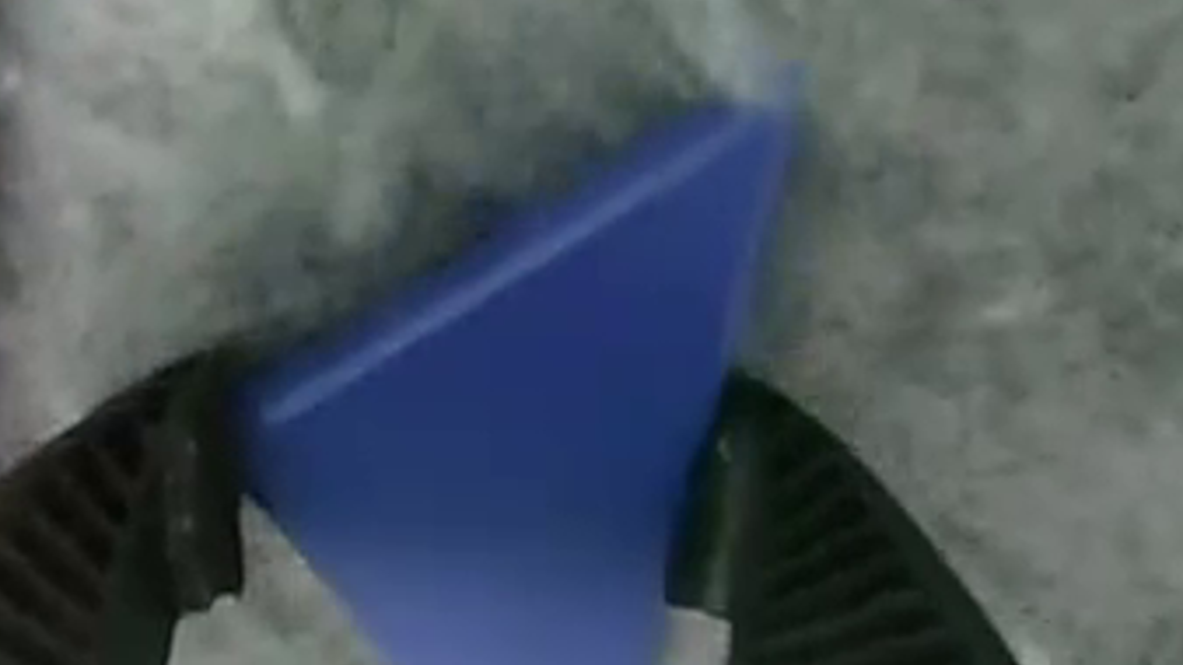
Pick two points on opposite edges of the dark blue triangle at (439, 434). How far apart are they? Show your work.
Actual span ≈ 3.2 cm
Edge pixels: (250, 385), (683, 499)
Span in pixels = sqrt((683 - 250)^2 + (499 - 385)^2) = 448 px
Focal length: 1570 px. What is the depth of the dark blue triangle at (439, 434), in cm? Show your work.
Distance from the camera = focal length * actual span / span in pixels = 1570 * 3.2 / 448 = 11.2 cm
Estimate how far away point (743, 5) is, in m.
0.109
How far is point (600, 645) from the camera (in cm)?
11.7
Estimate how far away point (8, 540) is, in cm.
10.0
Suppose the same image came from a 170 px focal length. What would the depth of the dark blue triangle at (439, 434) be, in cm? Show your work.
Distance from the camera = focal length * actual span / span in pixels = 170 * 3.2 / 448 = 1.2 cm
